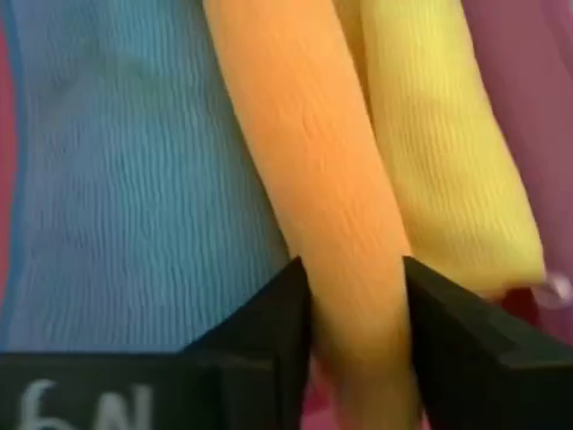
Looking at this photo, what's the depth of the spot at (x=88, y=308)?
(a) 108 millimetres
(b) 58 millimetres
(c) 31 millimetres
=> a
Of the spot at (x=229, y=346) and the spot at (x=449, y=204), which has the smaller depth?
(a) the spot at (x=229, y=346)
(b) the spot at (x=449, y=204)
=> a
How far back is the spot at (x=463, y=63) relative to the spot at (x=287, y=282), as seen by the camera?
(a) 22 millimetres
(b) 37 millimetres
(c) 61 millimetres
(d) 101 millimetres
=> b
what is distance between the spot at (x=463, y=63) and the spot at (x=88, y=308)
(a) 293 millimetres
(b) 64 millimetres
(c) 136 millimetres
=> c
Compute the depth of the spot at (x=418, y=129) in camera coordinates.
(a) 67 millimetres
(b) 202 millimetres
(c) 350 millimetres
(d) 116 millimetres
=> d
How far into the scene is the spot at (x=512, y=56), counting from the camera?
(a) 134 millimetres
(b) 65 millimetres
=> a
